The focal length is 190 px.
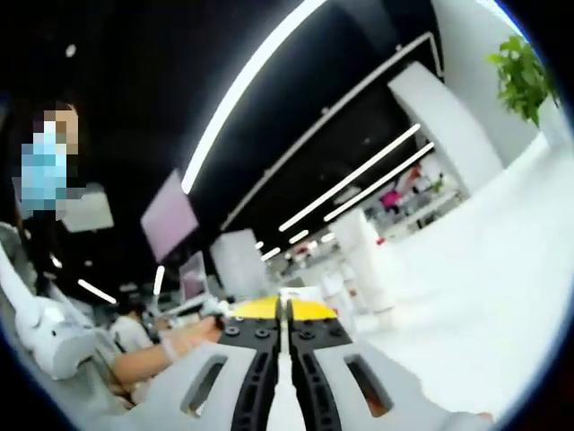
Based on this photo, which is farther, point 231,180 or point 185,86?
point 231,180

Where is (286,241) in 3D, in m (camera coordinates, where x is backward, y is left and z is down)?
(-5.533, -0.039, 0.770)

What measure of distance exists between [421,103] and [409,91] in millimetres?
285

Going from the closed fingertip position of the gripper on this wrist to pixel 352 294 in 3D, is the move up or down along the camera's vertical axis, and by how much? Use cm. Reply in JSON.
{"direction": "down", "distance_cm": 10.7}

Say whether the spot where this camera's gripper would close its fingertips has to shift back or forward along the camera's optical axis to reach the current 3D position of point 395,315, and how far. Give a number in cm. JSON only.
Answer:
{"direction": "forward", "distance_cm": 8.9}

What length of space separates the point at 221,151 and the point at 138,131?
1.344 meters

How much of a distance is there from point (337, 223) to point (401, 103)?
3.405m

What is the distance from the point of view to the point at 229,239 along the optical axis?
182.14 inches

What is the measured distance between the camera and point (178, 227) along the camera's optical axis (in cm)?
94.8

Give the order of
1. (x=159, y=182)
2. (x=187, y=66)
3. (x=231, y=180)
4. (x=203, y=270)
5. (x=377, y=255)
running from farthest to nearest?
(x=231, y=180) → (x=159, y=182) → (x=187, y=66) → (x=203, y=270) → (x=377, y=255)

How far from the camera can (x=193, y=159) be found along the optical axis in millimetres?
2124

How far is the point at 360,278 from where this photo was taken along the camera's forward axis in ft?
0.842

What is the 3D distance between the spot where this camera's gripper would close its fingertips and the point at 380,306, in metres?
0.182

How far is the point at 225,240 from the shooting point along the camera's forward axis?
457.6 cm

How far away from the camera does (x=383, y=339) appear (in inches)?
8.65

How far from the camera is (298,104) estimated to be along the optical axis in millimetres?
2469

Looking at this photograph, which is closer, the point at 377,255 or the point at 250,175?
the point at 377,255

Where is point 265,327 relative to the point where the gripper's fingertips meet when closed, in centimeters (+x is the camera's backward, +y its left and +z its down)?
(5.5, 2.0, -0.6)

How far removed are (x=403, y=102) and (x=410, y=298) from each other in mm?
3239

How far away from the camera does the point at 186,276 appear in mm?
1017

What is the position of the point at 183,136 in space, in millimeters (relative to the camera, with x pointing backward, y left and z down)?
(-2099, 1336, -1032)

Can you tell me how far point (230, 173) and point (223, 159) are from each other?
406 millimetres

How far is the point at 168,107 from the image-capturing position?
1.634m

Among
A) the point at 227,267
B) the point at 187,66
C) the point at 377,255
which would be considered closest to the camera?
the point at 377,255

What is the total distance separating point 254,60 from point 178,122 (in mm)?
1218

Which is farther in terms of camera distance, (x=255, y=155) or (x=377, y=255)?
(x=255, y=155)

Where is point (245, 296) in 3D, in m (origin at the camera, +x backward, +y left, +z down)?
(-3.964, 0.900, 1.852)
